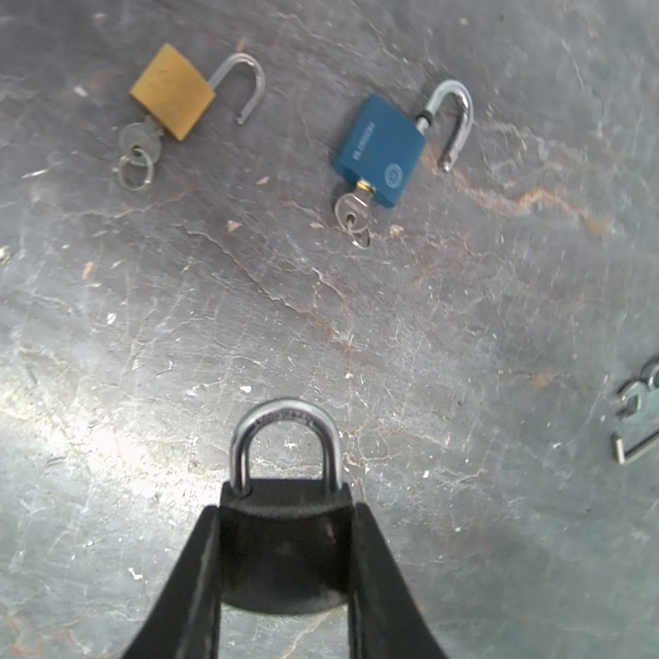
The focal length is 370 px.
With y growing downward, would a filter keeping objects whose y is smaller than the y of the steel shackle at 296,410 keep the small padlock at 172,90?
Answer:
Yes
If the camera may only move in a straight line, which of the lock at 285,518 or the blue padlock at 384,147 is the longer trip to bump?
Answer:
The blue padlock
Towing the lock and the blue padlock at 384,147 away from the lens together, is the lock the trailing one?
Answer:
Yes
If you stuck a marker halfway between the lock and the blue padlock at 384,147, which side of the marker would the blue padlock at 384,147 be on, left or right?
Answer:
Right
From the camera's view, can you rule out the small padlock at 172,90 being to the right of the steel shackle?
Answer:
Yes
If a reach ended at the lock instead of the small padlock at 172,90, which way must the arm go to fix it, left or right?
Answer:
Left
